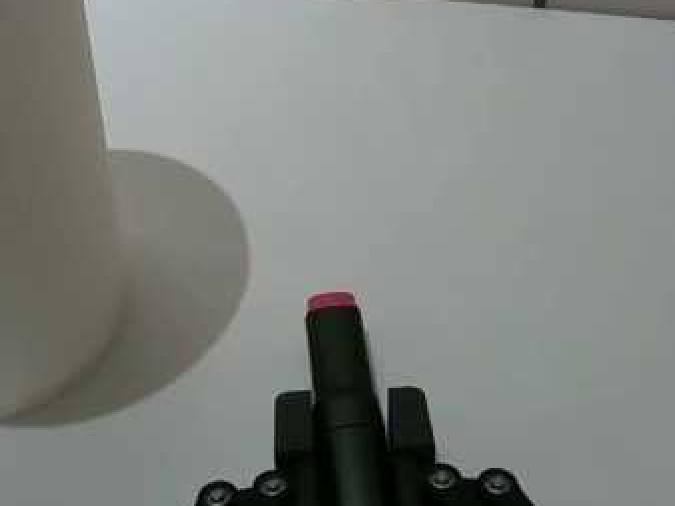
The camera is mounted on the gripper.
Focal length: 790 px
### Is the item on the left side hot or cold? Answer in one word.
Unknown

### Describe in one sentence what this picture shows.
A black gripper holds a slim dark tube over a plain white surface, with a large pale rounded object casting a shadow on the left.

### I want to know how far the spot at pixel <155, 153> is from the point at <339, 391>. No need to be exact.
roughly 12cm

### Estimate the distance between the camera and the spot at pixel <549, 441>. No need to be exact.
roughly 20cm

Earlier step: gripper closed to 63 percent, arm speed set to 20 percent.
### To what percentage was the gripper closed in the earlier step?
63 percent

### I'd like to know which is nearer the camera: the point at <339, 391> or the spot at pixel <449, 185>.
the point at <339, 391>

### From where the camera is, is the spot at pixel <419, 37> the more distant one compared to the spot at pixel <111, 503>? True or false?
true

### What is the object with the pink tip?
A black pen-like tube

